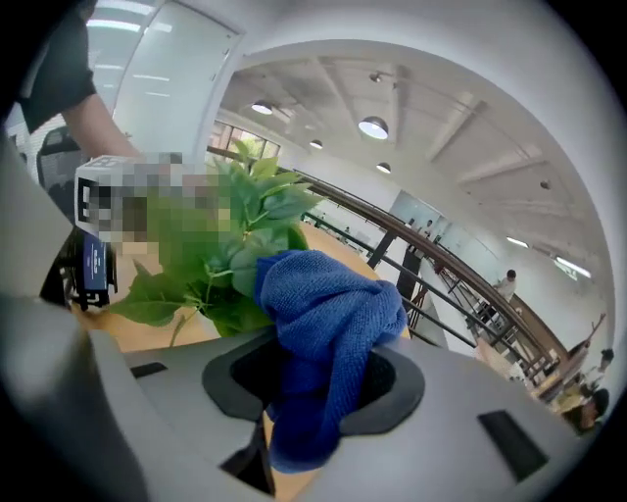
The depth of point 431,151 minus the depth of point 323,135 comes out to -1.69 metres.
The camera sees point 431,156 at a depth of 3.90 metres.
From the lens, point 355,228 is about 6.79 metres away.
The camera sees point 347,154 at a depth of 5.57 metres.
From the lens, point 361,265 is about 0.73 metres away.
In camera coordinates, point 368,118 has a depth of 1.81 metres.
